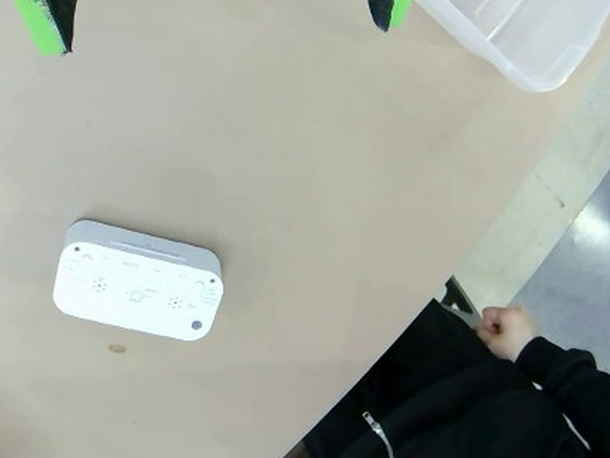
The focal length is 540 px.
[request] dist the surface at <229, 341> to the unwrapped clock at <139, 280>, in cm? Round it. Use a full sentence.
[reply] Taking depth into account, the surface at <229, 341> and the unwrapped clock at <139, 280> are 13 centimeters apart.
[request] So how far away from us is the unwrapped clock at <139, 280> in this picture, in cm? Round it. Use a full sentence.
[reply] Measured from the camera, the unwrapped clock at <139, 280> is 42 centimeters away.
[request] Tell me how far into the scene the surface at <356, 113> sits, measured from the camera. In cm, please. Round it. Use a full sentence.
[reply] The estimated depth of the surface at <356, 113> from the camera is 46 centimeters.
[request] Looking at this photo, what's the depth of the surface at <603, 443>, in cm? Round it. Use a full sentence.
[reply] The distance between the lens and the surface at <603, 443> is 52 centimeters.
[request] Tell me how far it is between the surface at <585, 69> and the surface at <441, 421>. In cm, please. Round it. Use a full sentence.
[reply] Going straight from the surface at <585, 69> to the surface at <441, 421> covers 43 centimeters.
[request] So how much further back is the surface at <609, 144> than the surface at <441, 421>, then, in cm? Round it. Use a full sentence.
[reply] The depth of the surface at <609, 144> minus the depth of the surface at <441, 421> comes out to 103 centimeters.
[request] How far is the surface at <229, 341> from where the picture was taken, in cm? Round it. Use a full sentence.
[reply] The surface at <229, 341> lies at roughly 52 centimeters from the camera.
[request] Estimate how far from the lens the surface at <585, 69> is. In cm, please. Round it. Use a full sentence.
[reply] The surface at <585, 69> has a depth from the camera of 50 centimeters.
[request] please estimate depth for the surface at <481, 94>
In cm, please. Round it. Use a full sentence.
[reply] In this image, the depth of the surface at <481, 94> is roughly 48 centimeters.
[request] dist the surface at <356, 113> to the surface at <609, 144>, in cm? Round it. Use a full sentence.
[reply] The distance of the surface at <356, 113> from the surface at <609, 144> is about 155 centimeters.
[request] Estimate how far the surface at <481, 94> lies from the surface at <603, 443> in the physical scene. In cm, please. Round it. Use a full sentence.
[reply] The distance separating the surface at <603, 443> and the surface at <481, 94> is roughly 42 centimeters.
